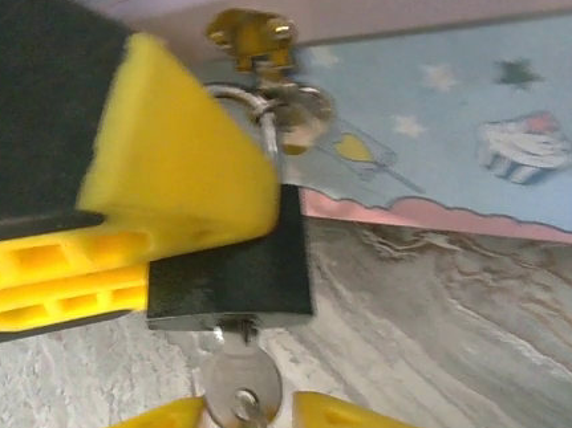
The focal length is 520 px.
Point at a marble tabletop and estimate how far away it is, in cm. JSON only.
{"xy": [511, 345], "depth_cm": 12.0}
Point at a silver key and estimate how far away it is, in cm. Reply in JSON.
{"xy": [239, 374], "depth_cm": 9.9}
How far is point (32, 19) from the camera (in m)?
0.086
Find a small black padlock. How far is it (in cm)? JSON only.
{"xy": [246, 272], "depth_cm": 9.5}
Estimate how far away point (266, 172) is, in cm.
10.2
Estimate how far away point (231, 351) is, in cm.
9.9
